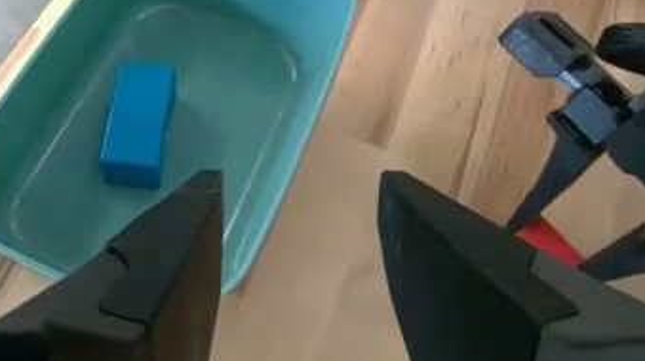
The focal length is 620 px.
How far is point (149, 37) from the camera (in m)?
0.376
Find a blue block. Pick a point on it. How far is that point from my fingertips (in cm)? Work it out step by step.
Where the fingertips would meet: pixel (312, 202), depth ≈ 11.0 cm
Blue block: pixel (137, 120), depth ≈ 31.5 cm
Forward = object depth - fingertip depth = 31.5 - 11.0 = 20.5 cm
Right of the fingertips ≈ -7.0 cm
Down from the fingertips ≈ -0.6 cm
Straight-line distance = √(forward² + right² + down²) = √(20.5² + (-7.0)² + (-0.6)²) = 21.7 cm
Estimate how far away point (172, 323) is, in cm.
6.5
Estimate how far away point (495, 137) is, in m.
0.370
